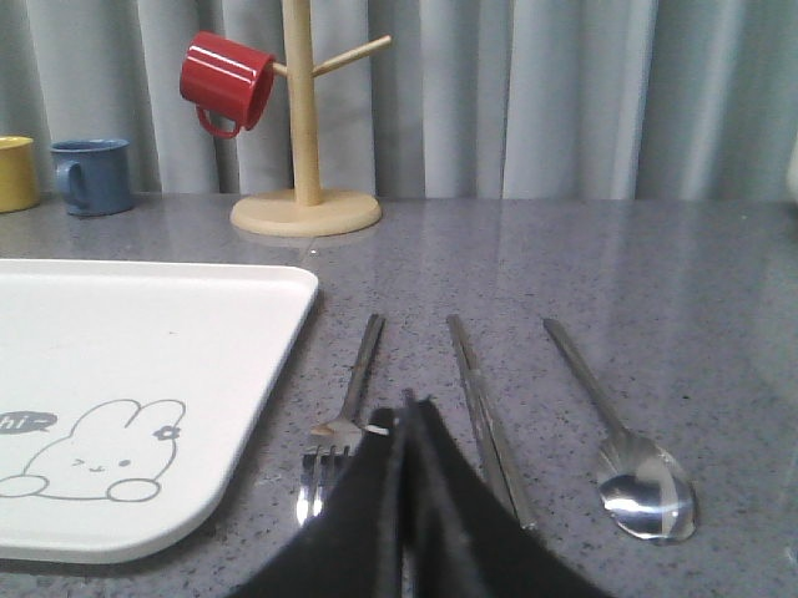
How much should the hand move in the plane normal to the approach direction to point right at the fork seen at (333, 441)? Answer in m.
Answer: 0.032 metres left, then 0.092 metres down
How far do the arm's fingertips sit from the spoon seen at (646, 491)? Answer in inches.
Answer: around 6.7 inches
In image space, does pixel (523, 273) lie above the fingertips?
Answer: yes
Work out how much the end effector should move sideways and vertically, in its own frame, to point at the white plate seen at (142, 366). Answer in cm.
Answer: 14.3 centimetres left, then 9.0 centimetres down
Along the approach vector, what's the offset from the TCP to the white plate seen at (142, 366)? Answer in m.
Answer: around 0.202 metres
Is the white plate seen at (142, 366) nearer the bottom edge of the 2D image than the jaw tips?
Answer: no
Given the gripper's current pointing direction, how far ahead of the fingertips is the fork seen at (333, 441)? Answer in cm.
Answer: around 13.5 centimetres
